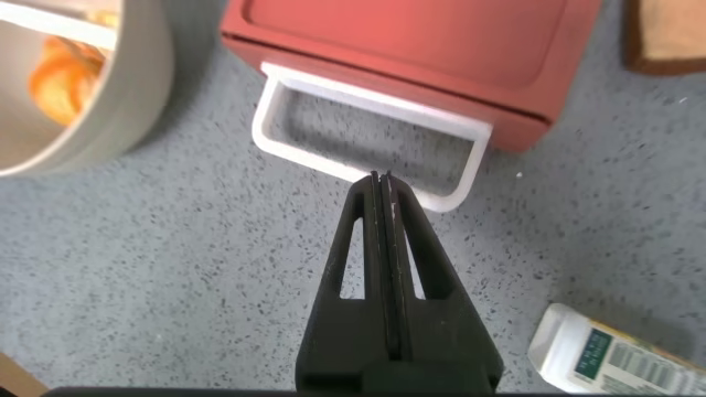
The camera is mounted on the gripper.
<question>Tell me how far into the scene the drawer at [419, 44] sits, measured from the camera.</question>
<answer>It's about 18.5 cm away.</answer>
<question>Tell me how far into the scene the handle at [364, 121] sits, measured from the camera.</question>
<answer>It's about 27.0 cm away.</answer>
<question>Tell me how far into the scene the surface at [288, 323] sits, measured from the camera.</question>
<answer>It's about 27.5 cm away.</answer>
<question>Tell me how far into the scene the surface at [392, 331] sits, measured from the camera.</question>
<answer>It's about 6.8 cm away.</answer>
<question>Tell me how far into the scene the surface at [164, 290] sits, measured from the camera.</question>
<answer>It's about 30.7 cm away.</answer>
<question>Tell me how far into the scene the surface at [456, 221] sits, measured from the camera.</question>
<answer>It's about 24.8 cm away.</answer>
